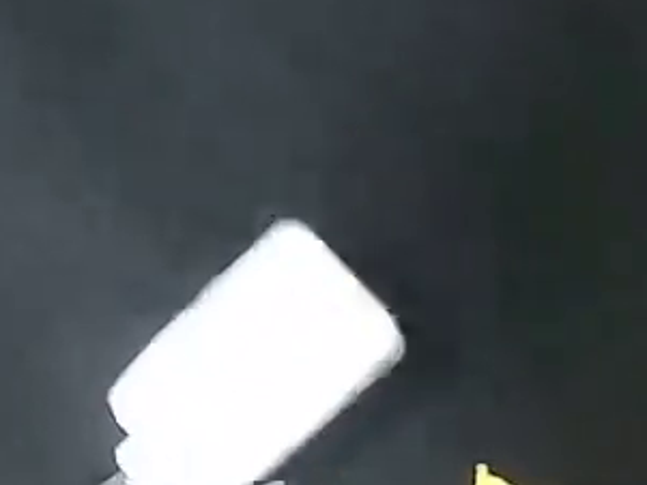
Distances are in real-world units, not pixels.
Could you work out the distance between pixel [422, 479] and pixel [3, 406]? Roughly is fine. about 3 in
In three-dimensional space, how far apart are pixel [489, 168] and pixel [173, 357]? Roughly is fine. about 3 in
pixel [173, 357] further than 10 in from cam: no
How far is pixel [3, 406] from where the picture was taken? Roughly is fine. about 8 in
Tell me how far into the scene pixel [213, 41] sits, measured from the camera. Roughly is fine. about 8 in
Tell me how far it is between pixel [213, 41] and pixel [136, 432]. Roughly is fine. about 3 in
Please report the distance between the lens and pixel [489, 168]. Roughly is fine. about 8 in
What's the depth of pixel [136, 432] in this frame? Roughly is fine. about 7 in
